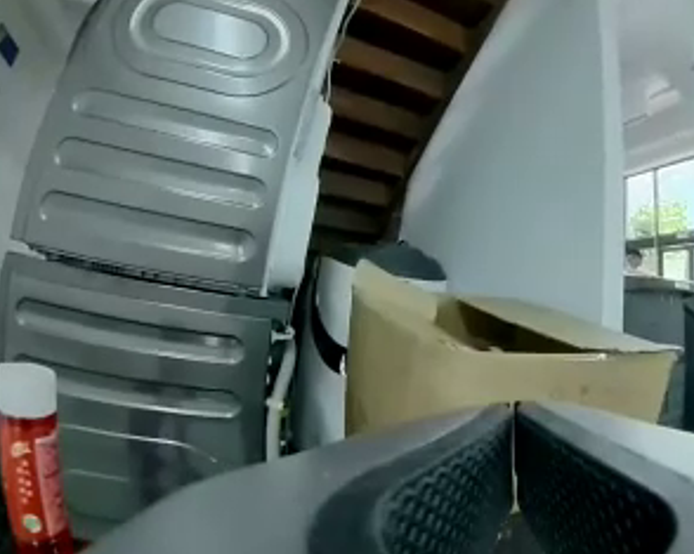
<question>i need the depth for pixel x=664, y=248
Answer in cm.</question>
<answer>376.9 cm.</answer>
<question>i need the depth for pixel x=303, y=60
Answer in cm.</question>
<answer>67.9 cm.</answer>
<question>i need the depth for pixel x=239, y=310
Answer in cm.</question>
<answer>66.2 cm.</answer>
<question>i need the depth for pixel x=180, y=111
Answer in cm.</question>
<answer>63.1 cm.</answer>
